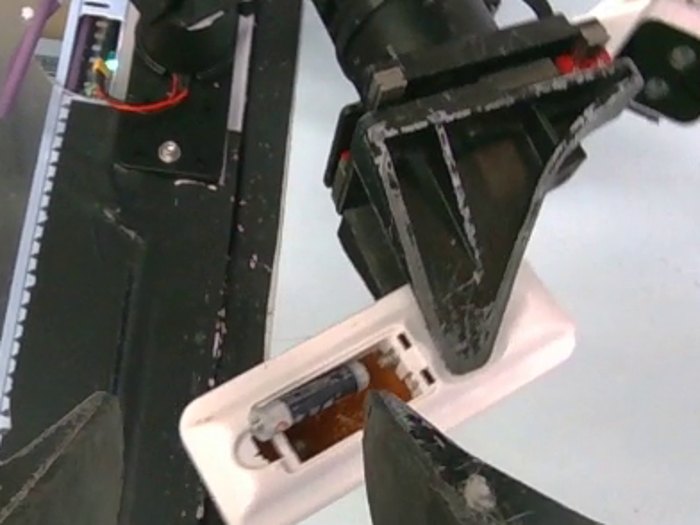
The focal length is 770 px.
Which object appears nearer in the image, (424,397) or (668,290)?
(424,397)

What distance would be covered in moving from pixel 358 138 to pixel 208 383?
0.243m

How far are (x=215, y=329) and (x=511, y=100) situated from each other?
262 millimetres

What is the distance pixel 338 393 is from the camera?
0.787 feet

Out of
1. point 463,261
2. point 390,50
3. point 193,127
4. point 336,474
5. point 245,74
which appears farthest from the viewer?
point 245,74

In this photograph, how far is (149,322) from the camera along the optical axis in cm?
45.9

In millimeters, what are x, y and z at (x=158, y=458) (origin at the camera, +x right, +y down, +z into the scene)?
(-112, 114, 429)

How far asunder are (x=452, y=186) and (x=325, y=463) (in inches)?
3.83

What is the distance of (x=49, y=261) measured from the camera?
456 mm

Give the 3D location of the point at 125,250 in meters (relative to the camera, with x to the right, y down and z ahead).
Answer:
(-0.142, -0.007, 0.471)

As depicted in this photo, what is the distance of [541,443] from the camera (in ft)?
1.613

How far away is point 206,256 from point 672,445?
1.052 ft

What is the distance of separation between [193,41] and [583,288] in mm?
305

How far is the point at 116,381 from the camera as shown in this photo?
440mm

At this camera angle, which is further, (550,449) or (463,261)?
(550,449)

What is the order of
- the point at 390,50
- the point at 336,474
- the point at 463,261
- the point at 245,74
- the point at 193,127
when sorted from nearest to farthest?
the point at 336,474 < the point at 463,261 < the point at 390,50 < the point at 193,127 < the point at 245,74

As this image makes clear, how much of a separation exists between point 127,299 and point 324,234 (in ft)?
0.447

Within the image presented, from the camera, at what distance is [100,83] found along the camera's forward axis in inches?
20.14

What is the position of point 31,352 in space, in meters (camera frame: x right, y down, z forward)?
(-0.189, 0.053, 0.432)

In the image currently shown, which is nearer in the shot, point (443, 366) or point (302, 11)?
point (443, 366)

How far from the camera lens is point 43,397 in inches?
16.71

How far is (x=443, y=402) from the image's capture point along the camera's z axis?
246 millimetres

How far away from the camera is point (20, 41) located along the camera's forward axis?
0.512 metres
